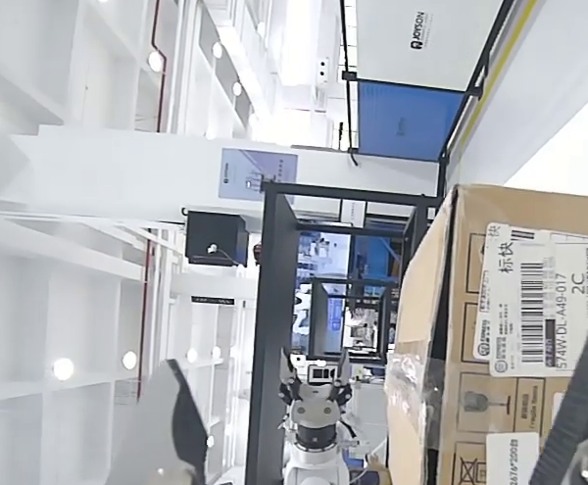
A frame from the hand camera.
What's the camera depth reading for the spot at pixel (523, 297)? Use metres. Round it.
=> 0.2 meters
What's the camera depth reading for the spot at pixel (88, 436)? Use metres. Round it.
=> 5.3 meters
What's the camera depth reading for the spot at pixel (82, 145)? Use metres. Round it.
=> 4.3 meters
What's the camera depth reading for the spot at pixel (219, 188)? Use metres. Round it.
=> 4.1 meters
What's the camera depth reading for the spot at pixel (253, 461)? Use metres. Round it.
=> 1.0 meters
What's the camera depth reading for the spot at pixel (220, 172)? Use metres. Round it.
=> 4.1 meters
